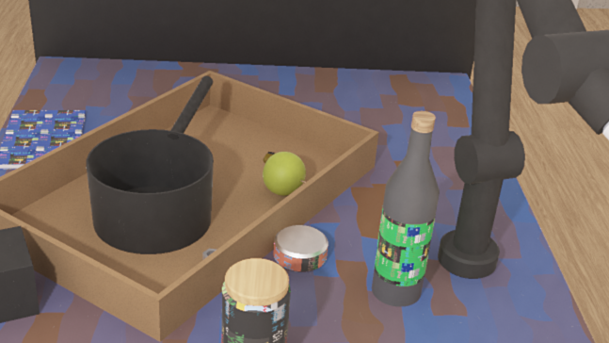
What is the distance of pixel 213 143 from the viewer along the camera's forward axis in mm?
1620

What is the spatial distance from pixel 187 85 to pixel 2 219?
52.6 cm

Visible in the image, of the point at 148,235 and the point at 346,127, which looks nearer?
the point at 148,235

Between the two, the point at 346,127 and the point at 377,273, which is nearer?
the point at 377,273

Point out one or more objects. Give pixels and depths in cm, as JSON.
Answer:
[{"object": "jar", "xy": [255, 321], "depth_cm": 103.3}, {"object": "bottle", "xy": [407, 220], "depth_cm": 117.1}, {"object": "book", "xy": [37, 135], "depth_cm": 158.9}]

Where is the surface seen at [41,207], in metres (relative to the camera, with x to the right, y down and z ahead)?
(-0.440, 0.061, 1.402)

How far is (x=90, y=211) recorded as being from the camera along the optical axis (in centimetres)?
140.2

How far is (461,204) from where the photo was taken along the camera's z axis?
129.4 cm

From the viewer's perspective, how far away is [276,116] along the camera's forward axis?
166.5 cm

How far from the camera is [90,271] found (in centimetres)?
118.0

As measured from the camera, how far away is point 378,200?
4.903 ft

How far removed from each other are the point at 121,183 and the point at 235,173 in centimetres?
21.0

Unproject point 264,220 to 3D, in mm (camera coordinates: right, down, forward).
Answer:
(-61, 76, 1293)

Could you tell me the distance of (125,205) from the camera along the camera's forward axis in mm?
1266

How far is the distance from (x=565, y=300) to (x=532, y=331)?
10.1 centimetres

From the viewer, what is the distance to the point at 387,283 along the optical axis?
1.236m

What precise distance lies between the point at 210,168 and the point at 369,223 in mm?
295

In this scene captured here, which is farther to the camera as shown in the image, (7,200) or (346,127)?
(346,127)
